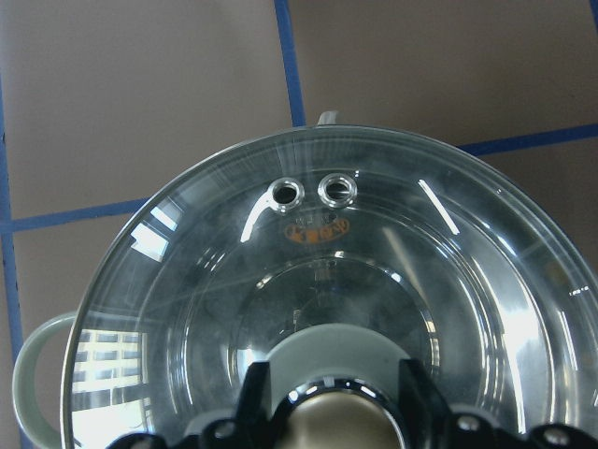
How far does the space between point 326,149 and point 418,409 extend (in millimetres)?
117

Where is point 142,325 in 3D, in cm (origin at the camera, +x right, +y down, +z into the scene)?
(-7.8, 5.0, 20.8)

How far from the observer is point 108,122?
0.346 m

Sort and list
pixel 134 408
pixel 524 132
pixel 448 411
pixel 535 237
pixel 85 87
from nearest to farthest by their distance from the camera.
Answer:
pixel 448 411, pixel 535 237, pixel 134 408, pixel 524 132, pixel 85 87

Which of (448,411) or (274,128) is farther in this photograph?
(274,128)

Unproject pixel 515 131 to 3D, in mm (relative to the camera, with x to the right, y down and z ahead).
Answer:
(158, -68, 323)

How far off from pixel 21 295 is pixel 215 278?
0.211 meters

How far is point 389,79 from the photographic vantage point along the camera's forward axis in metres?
0.333

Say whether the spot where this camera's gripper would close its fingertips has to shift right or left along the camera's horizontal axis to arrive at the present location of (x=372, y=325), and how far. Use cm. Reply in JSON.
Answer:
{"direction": "right", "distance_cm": 2.4}

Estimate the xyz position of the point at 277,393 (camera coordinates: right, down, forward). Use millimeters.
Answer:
(-9, 58, 147)

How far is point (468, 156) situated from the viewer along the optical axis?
188 millimetres

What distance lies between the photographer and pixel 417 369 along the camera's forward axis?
14.5cm

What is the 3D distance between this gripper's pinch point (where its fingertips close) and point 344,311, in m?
0.068

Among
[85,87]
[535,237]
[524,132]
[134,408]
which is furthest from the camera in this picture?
[85,87]

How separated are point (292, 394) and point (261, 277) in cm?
9.7

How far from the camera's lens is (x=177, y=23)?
0.349 metres

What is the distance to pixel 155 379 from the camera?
21.4 centimetres

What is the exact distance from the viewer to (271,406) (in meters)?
0.144

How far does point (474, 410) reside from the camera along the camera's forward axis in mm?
137

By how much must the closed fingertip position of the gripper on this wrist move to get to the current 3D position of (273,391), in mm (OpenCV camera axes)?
(-22, -2, -12)

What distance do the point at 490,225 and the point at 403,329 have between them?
6.9cm

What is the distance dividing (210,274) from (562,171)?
265 mm

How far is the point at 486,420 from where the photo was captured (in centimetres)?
11.2

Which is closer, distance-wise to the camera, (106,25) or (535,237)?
(535,237)

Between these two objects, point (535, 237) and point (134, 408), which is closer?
point (535, 237)

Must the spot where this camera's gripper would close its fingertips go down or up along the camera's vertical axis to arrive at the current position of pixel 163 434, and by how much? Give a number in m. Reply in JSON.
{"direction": "down", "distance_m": 0.046}

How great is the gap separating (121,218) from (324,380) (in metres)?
0.255
